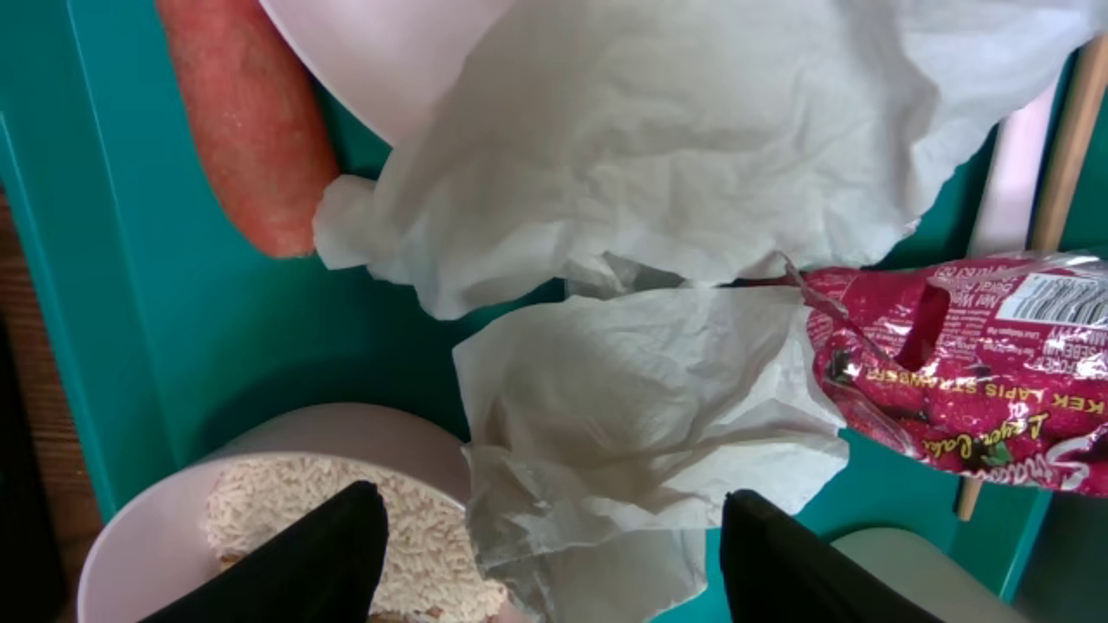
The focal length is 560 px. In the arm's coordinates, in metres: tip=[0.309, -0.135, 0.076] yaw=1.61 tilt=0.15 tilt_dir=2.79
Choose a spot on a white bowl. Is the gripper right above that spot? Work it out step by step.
White bowl: at (383, 49)
Spot straight below the gripper: (545, 446)
Offset right in the image ≈ -0.037 m
Offset up in the image ≈ 0.080 m
Image right, in the arm's axes = (cos(yaw), sin(yaw)) = (cos(1.61), sin(1.61)) = (-0.039, 0.999)
Image up, in the arm's axes = (-sin(yaw), cos(yaw)) = (-0.999, -0.039)
Move = offset right × image right + offset up × image up = -0.037 × (-0.039, 0.999) + 0.080 × (-0.999, -0.039) = (-0.078, -0.040) m
Goal = tip + move = (0.309, -0.135) + (-0.078, -0.040) = (0.231, -0.175) m
Length of the move = √((-0.078)² + (-0.040)²) = 0.088 m
Lined up (within 0.02 m)? 0.088 ≥ 0.02, so no
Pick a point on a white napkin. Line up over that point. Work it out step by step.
White napkin: at (648, 407)
Spot straight below the gripper: (545, 446)
Offset right in the image ≈ 0.024 m
Offset up in the image ≈ 0.002 m
Image right, in the arm's axes = (cos(yaw), sin(yaw)) = (cos(1.61), sin(1.61)) = (-0.039, 0.999)
Image up, in the arm's axes = (-sin(yaw), cos(yaw)) = (-0.999, -0.039)
Move = offset right × image right + offset up × image up = 0.024 × (-0.039, 0.999) + 0.002 × (-0.999, -0.039) = (-0.003, 0.024) m
Goal = tip + move = (0.309, -0.135) + (-0.003, 0.024) = (0.306, -0.111) m
Length of the move = √((-0.003)² + 0.024²) = 0.024 m
Lined up already (within 0.02 m)? 0.024 ≥ 0.02, so no
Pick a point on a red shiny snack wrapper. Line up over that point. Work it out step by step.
Red shiny snack wrapper: at (959, 345)
Spot straight below the gripper: (545, 446)
Offset right in the image ≈ 0.108 m
Offset up in the image ≈ 0.010 m
Image right, in the arm's axes = (cos(yaw), sin(yaw)) = (cos(1.61), sin(1.61)) = (-0.039, 0.999)
Image up, in the arm's axes = (-sin(yaw), cos(yaw)) = (-0.999, -0.039)
Move = offset right × image right + offset up × image up = 0.108 × (-0.039, 0.999) + 0.010 × (-0.999, -0.039) = (-0.014, 0.108) m
Goal = tip + move = (0.309, -0.135) + (-0.014, 0.108) = (0.295, -0.027) m
Length of the move = √((-0.014)² + 0.108²) = 0.109 m
Lined up already (within 0.02 m)? 0.109 ≥ 0.02, so no
